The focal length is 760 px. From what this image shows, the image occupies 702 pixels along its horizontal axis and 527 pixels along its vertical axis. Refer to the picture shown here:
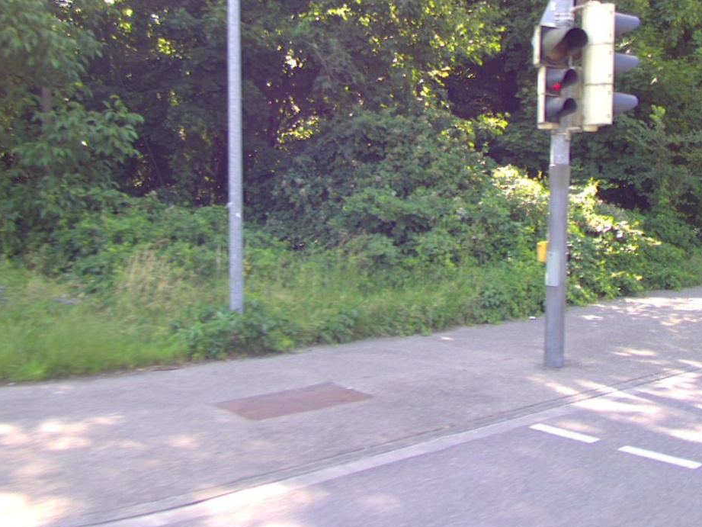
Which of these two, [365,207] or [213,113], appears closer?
[365,207]

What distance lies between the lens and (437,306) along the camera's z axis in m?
10.1

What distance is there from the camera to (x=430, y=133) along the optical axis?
619 inches

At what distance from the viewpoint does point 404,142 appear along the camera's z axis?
15226 millimetres

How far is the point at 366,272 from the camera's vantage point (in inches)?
432

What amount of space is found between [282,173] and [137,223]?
4.37 metres

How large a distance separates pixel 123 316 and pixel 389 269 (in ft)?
14.1

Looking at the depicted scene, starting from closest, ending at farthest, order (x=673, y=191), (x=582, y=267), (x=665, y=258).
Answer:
1. (x=582, y=267)
2. (x=665, y=258)
3. (x=673, y=191)

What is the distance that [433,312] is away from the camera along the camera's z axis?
9.97m

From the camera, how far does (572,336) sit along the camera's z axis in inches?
366

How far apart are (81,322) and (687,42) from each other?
17.1 meters

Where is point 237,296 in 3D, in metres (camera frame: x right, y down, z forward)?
(-1.28, 0.35, 8.47)

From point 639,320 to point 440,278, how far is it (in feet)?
8.88

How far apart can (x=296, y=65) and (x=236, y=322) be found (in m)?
10.1

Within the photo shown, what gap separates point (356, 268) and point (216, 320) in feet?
11.0

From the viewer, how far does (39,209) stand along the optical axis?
12.5 m

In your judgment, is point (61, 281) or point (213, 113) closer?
point (61, 281)

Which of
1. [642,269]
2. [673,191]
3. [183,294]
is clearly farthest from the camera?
[673,191]

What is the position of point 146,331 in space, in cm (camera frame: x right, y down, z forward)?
(-219, 70, 813)

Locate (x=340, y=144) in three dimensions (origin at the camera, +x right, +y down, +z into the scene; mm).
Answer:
(-222, -2371, 15520)

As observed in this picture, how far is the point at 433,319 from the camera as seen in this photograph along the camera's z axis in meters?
10.0

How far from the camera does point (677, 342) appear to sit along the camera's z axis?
29.2 ft

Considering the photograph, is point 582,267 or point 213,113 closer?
point 582,267
